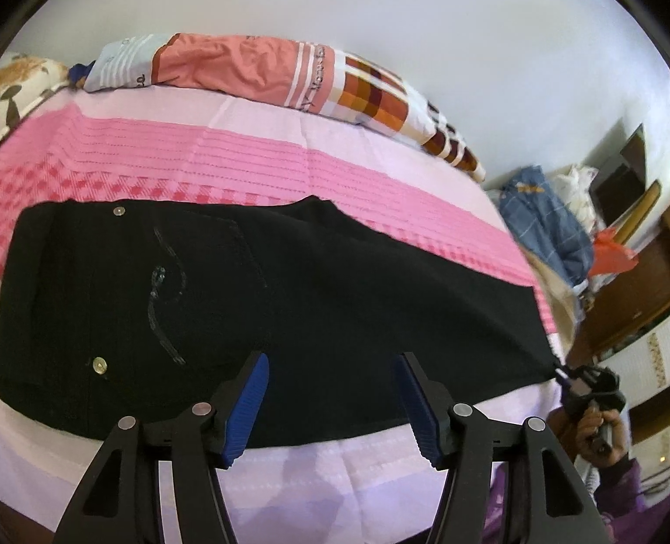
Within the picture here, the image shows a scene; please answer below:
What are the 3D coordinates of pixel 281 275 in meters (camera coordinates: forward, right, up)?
(0.209, -0.042, -0.003)

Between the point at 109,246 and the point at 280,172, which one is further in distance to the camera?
the point at 280,172

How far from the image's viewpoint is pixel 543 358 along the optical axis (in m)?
0.366

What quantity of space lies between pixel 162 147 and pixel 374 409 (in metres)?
0.365

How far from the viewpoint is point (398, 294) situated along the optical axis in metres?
0.261

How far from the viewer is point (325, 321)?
8.29 inches

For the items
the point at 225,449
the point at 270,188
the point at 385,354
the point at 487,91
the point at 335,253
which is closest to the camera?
the point at 225,449

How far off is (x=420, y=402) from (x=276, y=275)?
0.153 meters

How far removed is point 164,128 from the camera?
0.902ft

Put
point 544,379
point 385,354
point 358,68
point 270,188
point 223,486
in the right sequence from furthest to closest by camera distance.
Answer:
point 358,68 > point 544,379 > point 270,188 > point 385,354 > point 223,486

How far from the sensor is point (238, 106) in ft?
1.230

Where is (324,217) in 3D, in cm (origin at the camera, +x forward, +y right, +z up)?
(26.4, -1.0, 5.5)

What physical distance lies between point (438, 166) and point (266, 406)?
0.649 m

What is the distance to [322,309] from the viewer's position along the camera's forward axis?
0.214 metres

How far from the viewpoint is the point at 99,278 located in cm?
12.5

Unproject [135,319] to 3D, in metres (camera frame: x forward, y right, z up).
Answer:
(0.134, -0.127, -0.029)

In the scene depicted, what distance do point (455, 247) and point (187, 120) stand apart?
1.507ft

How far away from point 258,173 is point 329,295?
17.9 centimetres

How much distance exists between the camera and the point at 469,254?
41.9cm

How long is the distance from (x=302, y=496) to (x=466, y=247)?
1.433 ft

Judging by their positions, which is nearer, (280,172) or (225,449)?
(225,449)

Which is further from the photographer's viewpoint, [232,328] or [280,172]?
[280,172]

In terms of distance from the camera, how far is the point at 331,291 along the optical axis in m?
0.226
